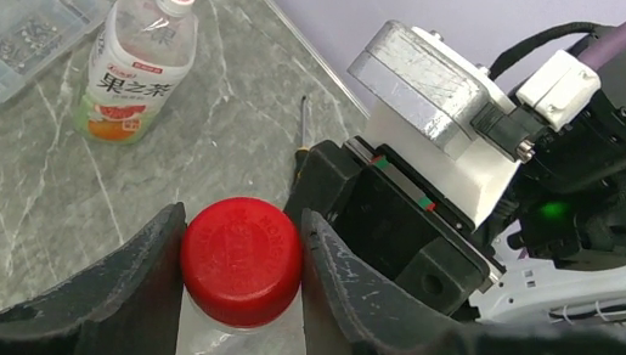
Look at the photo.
Operator: Which is at less depth: pixel column 164, row 120 or pixel column 50, row 213?
Robot: pixel column 50, row 213
Operator: how far away is pixel column 176, row 236 from pixel column 347, row 26
Robot: 76.1 cm
Operator: Which of pixel column 347, row 26 and pixel column 176, row 236 is at the greater distance from the camera?
Robot: pixel column 347, row 26
Operator: i need the depth for pixel column 110, row 35
Robot: 44.2 cm
Operator: Which of these is closer to the viewer: pixel column 56, row 123 or pixel column 416, row 4?
Robot: pixel column 56, row 123
Operator: Give an estimate of the distance between pixel column 56, row 123 and pixel column 164, row 120.
Robot: 12.7 cm
